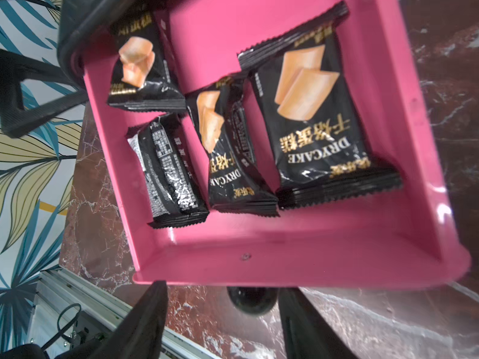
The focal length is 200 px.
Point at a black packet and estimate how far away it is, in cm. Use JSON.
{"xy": [156, 140], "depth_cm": 15.0}
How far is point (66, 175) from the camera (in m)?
0.546
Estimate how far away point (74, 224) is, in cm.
45.3
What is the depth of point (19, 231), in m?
0.471
